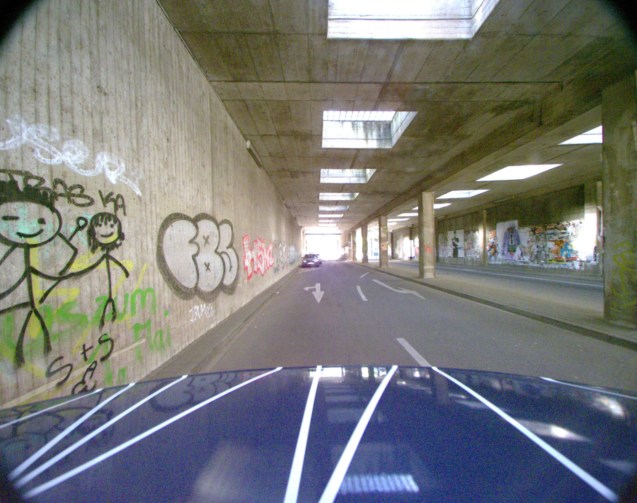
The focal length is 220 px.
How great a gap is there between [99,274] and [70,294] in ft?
1.02

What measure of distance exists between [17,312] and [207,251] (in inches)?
109

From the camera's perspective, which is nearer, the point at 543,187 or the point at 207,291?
the point at 207,291

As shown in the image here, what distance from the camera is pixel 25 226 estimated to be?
163 cm

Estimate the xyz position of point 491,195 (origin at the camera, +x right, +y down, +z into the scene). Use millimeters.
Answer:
(10944, -3715, 14219)

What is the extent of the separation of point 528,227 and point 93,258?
64.1ft

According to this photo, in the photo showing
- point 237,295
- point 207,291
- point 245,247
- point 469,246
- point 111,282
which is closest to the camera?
point 111,282

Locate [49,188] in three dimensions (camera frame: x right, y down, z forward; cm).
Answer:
(-218, -53, 181)

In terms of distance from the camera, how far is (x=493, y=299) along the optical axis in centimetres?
660

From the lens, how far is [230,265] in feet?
17.8

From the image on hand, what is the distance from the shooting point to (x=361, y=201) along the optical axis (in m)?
14.5

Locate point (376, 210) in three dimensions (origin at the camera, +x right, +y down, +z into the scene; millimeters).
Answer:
(4562, -3510, 18002)

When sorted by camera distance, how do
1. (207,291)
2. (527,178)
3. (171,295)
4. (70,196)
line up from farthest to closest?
1. (527,178)
2. (207,291)
3. (171,295)
4. (70,196)

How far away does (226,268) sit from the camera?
17.1 feet

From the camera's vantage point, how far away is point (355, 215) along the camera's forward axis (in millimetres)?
20326

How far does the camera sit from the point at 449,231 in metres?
22.7

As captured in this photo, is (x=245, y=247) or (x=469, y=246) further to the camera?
(x=469, y=246)

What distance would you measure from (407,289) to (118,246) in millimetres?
8869

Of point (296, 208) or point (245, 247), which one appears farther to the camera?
point (296, 208)

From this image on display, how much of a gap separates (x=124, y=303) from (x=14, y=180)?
139 cm

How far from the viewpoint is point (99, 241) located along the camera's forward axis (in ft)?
7.18

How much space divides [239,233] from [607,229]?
746 centimetres

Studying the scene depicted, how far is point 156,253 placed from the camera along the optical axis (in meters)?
2.98
